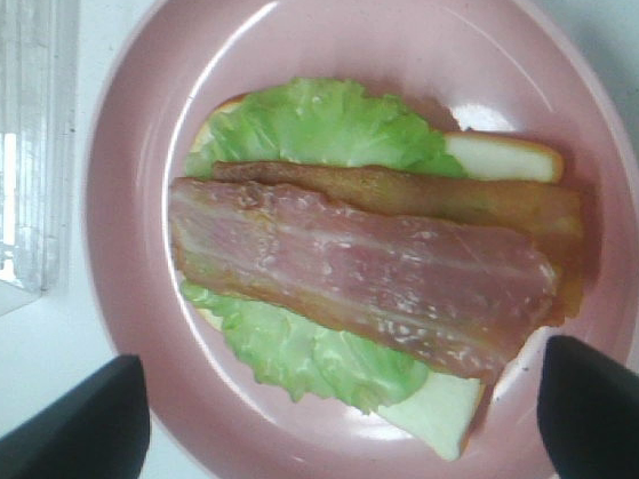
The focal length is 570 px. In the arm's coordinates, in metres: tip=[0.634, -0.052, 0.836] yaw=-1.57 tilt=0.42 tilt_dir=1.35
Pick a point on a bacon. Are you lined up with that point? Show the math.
Bacon: pixel (453, 294)
Going straight down, the gripper lands at: (411, 286)
Error right in the image ≈ 0.013 m
Error up in the image ≈ 0.000 m
Image right, in the arm's axes = (cos(yaw), sin(yaw)) = (cos(-1.57), sin(-1.57)) = (0.001, -1.000)
Image up, in the arm's axes = (-sin(yaw), cos(yaw)) = (1.000, 0.001)
Move = error right × image right + error up × image up = 0.013 × (0.001, -1.000) + 0.000 × (1.000, 0.001) = (0.000, -0.013) m
New position = tip + move = (0.634, -0.052) + (0.000, -0.013) = (0.634, -0.065) m
Distance to move = √(0.000² + (-0.013)²) = 0.013 m
Lined up (within 0.02 m)? 0.013 < 0.02, so yes
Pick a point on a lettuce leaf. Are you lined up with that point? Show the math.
Lettuce leaf: pixel (316, 121)
Going straight down, the gripper lands at: (411, 286)
Error right in the image ≈ -0.038 m
Error up in the image ≈ 0.048 m
Image right, in the arm's axes = (cos(yaw), sin(yaw)) = (cos(-1.57), sin(-1.57)) = (0.001, -1.000)
Image up, in the arm's axes = (-sin(yaw), cos(yaw)) = (1.000, 0.001)
Move = error right × image right + error up × image up = -0.038 × (0.001, -1.000) + 0.048 × (1.000, 0.001) = (0.048, 0.038) m
New position = tip + move = (0.634, -0.052) + (0.048, 0.038) = (0.682, -0.014) m
Distance to move = √(0.048² + 0.038²) = 0.061 m
Lined up (within 0.02 m)? 0.061 ≥ 0.02, so no
